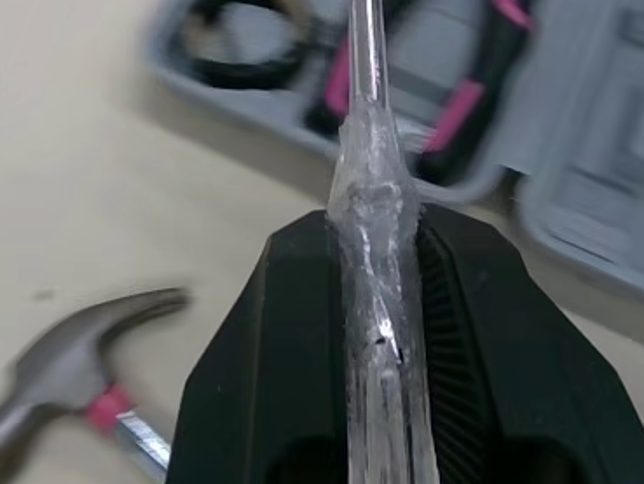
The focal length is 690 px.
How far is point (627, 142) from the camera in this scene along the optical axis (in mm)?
209

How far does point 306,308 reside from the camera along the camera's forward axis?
74 mm

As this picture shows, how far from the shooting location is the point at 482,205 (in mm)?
205

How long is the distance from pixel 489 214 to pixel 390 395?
0.14 metres

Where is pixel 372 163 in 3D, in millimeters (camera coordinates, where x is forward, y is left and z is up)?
(96, -7, 11)

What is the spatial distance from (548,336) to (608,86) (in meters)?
0.17

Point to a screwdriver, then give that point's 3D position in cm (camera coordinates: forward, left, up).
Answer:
(369,207), at (9.3, -0.6, 0.5)

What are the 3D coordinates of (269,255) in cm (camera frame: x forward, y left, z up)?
(8.5, 0.7, -0.2)

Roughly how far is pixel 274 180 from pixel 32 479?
0.11m

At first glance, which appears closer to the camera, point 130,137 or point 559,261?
point 559,261

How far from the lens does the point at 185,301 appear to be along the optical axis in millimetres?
211

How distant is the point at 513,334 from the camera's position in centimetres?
6.9

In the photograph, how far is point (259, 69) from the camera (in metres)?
0.21

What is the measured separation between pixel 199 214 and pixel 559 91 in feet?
0.39

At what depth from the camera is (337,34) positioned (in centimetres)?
21.8

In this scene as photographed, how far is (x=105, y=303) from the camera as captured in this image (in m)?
0.21
